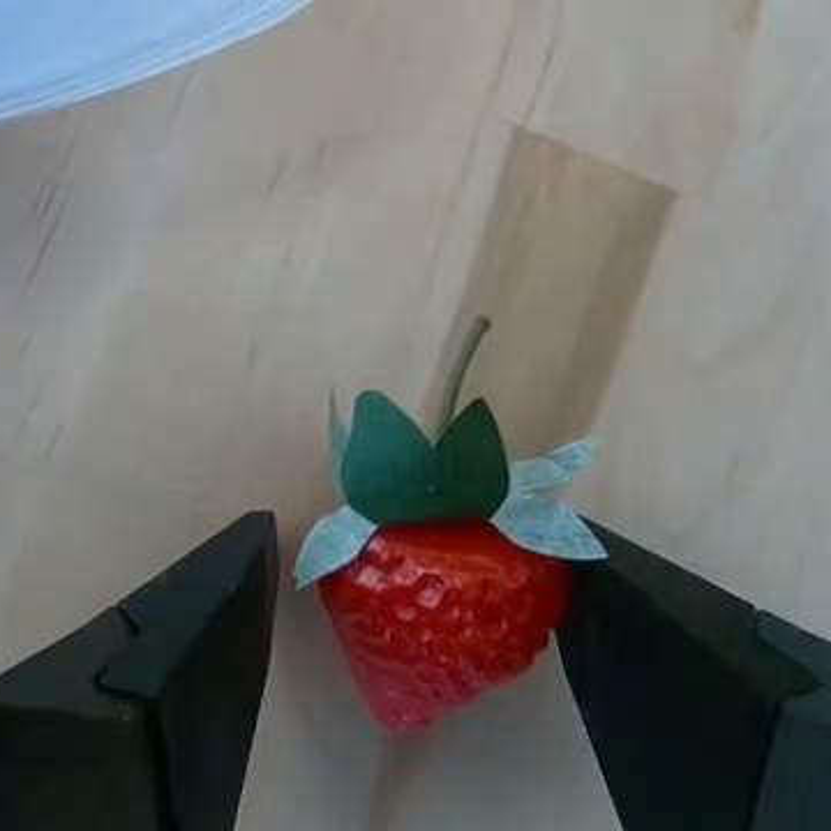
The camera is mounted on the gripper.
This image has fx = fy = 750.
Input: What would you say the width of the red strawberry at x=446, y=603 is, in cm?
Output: 2.7 centimetres
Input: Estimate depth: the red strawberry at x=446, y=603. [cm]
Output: 9.1 centimetres
